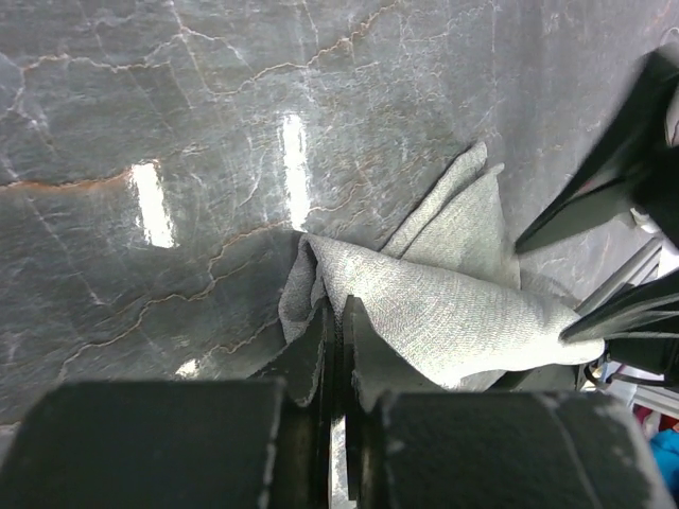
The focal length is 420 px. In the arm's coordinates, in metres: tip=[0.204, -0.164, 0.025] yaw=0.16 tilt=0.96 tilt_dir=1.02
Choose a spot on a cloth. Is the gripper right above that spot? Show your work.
Cloth: pixel (439, 292)
Where the gripper would land: (305, 295)
Error right in the picture: about 0.055 m
Error up in the picture: about -0.005 m
Picture right, in the arm's axes = (cos(yaw), sin(yaw)) = (cos(0.16), sin(0.16)) = (0.987, 0.159)
Picture up, in the arm's axes = (-sin(yaw), cos(yaw)) = (-0.159, 0.987)
Move = error right * picture right + error up * picture up = 0.055 * (0.987, 0.159) + (-0.005) * (-0.159, 0.987) = (0.055, 0.004) m
Target = tip + move = (0.204, -0.164) + (0.055, 0.004) = (0.259, -0.160) m
Length of the move = sqrt(0.055^2 + 0.004^2) = 0.055 m
Lined up (within 0.02 m)? 0.055 >= 0.02, so no
